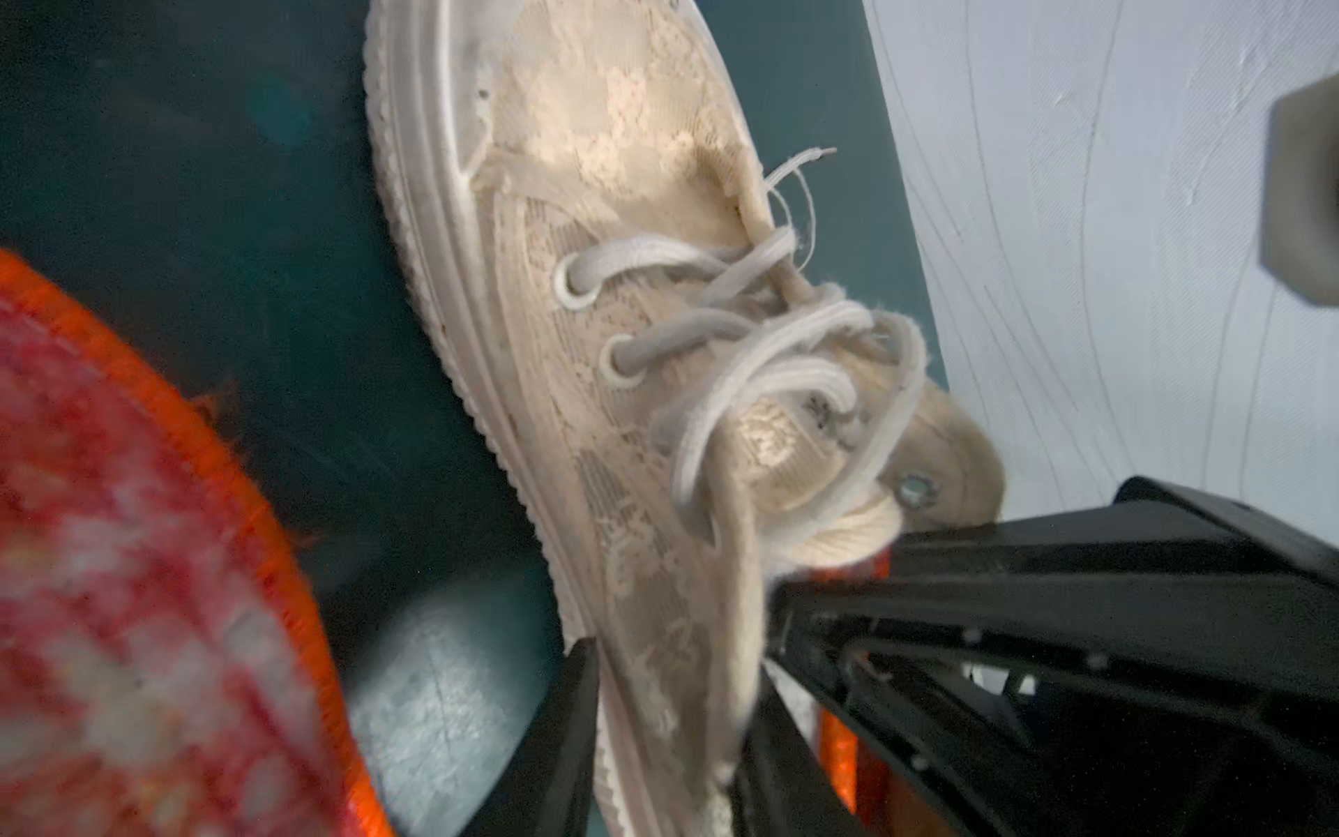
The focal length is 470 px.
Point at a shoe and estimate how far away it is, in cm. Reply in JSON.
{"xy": [644, 350], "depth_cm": 9.9}
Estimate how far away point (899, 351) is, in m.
0.093
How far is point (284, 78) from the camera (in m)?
0.102
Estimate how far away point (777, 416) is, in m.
0.088
